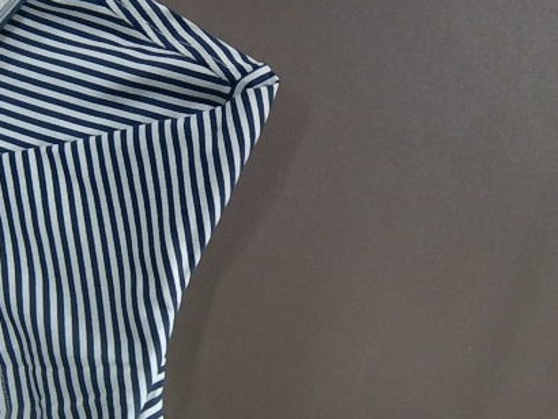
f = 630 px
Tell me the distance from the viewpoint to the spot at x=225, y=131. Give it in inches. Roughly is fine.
11
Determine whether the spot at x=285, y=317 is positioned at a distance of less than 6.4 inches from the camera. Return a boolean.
false
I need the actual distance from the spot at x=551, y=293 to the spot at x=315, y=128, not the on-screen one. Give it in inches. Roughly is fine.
5
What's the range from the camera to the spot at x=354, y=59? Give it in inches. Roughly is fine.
12
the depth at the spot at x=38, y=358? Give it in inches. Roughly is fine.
11
